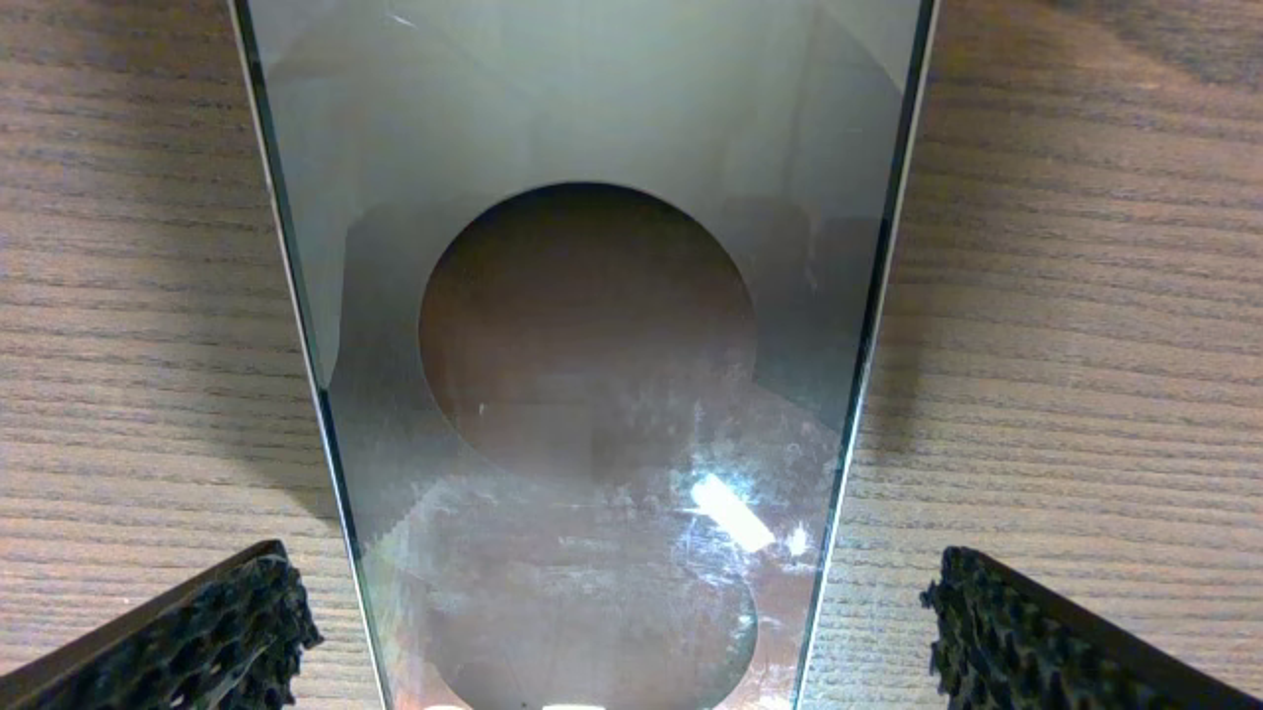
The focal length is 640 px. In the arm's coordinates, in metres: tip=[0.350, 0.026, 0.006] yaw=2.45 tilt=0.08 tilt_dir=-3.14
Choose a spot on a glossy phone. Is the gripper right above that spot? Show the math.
Glossy phone: pixel (594, 355)
Spot straight below the gripper: (626, 537)
Offset right in the picture ≈ -0.005 m
Offset up in the picture ≈ 0.032 m
Picture right, in the arm's axes = (cos(yaw), sin(yaw)) = (cos(2.45), sin(2.45)) = (-0.770, 0.638)
Picture up, in the arm's axes = (-sin(yaw), cos(yaw)) = (-0.638, -0.770)
Move = offset right * picture right + offset up * picture up = -0.005 * (-0.770, 0.638) + 0.032 * (-0.638, -0.770) = (-0.017, -0.028) m
Target = tip + move = (0.350, 0.026) + (-0.017, -0.028) = (0.333, -0.002) m
Distance to move = sqrt((-0.017)^2 + (-0.028)^2) = 0.033 m
Lined up (within 0.02 m)? 0.033 >= 0.02, so no
